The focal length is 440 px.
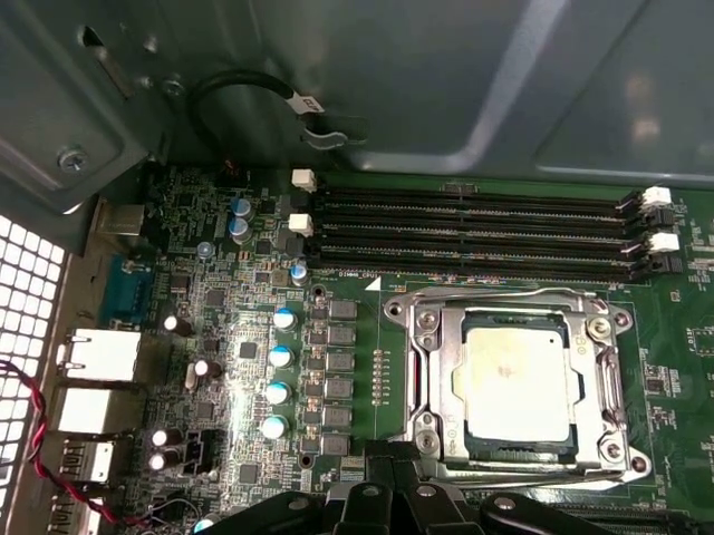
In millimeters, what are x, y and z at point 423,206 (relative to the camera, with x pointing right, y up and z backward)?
(29, 29, -194)

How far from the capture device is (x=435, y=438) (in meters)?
0.16

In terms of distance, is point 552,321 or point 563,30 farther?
point 552,321

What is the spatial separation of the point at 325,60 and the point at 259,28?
0.02 metres

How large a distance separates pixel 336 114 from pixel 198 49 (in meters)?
0.05

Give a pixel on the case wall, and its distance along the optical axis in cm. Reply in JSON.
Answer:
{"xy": [447, 89], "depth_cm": 15.4}

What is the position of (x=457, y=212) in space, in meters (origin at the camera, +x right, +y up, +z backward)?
(0.044, 0.027, -0.193)

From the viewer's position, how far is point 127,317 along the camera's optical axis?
17.7 centimetres

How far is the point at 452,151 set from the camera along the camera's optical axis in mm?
191

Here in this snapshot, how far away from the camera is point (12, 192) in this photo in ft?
0.41

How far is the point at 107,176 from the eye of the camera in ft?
0.47

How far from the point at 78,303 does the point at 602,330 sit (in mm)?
200

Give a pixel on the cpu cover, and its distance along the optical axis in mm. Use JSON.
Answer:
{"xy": [512, 319], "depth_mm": 180}

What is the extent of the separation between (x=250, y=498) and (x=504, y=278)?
0.13 metres

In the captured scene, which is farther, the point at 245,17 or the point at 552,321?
the point at 552,321

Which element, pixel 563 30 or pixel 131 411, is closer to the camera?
pixel 563 30

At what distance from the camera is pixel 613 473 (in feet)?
0.54

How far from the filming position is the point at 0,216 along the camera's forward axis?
0.400 ft

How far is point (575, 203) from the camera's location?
0.19m
